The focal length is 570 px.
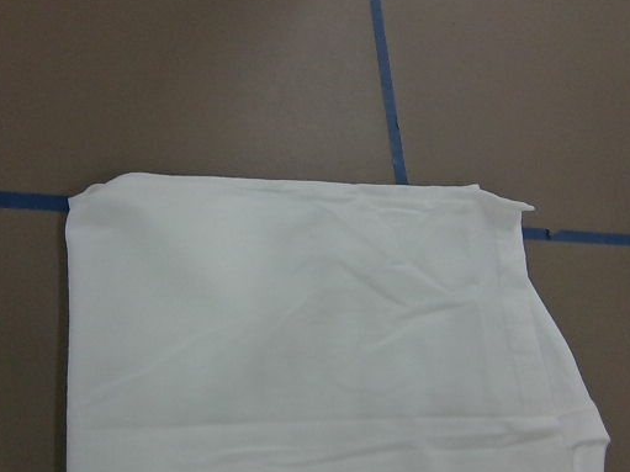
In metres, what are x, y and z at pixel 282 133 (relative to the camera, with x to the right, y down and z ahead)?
(-0.023, -0.072, 0.407)

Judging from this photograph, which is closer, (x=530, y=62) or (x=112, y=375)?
(x=112, y=375)

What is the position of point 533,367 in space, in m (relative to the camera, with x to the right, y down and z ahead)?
(0.153, 0.093, 0.409)

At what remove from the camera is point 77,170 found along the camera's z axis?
0.346 meters

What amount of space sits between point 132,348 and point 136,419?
39 millimetres

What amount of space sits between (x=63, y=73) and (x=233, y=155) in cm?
12.0

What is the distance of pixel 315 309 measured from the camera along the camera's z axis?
0.365 metres

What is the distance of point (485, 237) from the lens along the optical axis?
43.3cm

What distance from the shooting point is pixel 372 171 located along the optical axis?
42.4cm

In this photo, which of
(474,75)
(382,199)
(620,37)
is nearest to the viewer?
(382,199)

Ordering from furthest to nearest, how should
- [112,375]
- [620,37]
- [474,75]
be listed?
[620,37] → [474,75] → [112,375]

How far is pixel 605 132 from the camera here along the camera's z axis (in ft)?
1.730

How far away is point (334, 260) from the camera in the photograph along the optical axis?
14.90 inches

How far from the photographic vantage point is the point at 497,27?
525 mm

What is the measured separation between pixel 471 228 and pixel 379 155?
0.087 meters

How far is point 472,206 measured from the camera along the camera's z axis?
0.440 m

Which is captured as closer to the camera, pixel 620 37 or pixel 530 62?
pixel 530 62

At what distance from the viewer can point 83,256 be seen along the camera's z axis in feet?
1.071

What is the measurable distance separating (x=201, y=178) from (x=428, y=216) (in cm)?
16.5

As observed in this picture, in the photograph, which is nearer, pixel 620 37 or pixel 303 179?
pixel 303 179

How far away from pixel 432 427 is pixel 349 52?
0.284 metres

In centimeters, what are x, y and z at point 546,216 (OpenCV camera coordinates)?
(18.5, -1.6, 46.8)

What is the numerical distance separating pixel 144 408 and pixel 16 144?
0.576 ft
